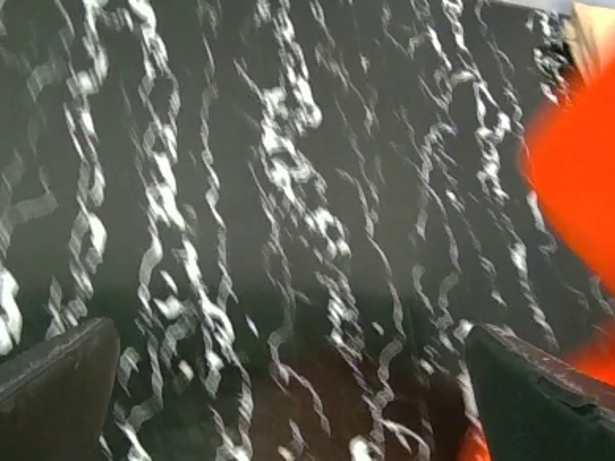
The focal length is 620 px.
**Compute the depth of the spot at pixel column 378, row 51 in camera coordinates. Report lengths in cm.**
That's 64.1cm.

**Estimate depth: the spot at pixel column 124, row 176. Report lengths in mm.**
Estimated at 479mm.

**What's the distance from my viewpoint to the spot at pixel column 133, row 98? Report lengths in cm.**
It's 51.6cm away.

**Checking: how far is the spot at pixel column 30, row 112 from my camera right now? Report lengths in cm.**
Looks like 47.9cm.

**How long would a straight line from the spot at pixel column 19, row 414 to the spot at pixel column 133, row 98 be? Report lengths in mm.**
Straight line: 462mm.

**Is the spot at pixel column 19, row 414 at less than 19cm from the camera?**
Yep

